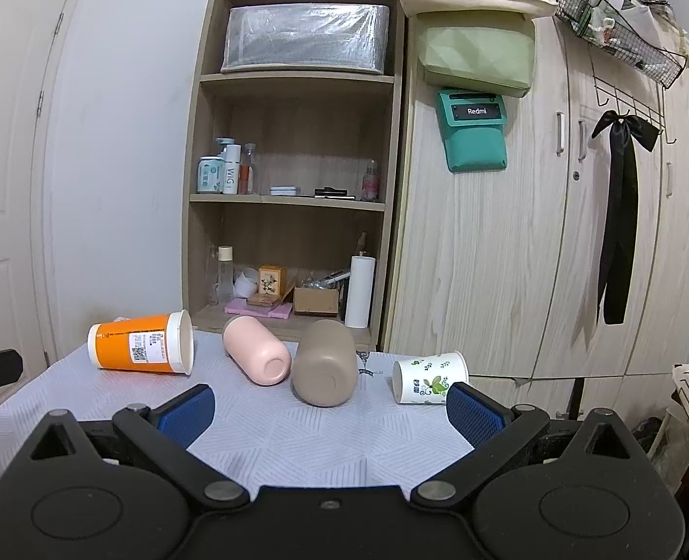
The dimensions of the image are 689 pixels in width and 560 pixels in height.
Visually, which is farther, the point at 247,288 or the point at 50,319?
the point at 50,319

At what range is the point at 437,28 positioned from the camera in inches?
22.05

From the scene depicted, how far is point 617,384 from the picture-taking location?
803 millimetres

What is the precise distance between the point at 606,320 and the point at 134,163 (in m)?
1.497

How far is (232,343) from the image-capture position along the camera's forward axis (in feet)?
1.467

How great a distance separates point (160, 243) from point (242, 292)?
420mm

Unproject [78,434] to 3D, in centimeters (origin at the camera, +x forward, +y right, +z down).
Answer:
(6.0, -6.1, 3.5)

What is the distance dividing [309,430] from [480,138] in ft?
2.012

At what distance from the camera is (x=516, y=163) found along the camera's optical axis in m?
0.681

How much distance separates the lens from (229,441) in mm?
308

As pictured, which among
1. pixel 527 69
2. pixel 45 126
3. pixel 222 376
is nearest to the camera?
pixel 222 376

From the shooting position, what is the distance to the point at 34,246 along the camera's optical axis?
1025 mm

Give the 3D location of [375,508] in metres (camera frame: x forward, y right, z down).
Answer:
(0.051, 0.006, 0.038)

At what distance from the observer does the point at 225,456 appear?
0.937 feet

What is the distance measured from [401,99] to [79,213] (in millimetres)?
1225

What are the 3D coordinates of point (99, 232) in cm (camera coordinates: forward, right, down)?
(113.3, -92.5, -19.6)

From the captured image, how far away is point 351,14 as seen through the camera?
665 millimetres

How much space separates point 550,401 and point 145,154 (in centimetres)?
148.9

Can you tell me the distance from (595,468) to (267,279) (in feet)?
3.209

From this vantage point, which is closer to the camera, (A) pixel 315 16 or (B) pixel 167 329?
(B) pixel 167 329

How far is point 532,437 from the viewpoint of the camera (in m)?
0.070

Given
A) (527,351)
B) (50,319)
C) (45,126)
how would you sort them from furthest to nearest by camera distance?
(50,319)
(45,126)
(527,351)

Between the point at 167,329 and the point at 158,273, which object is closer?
the point at 167,329
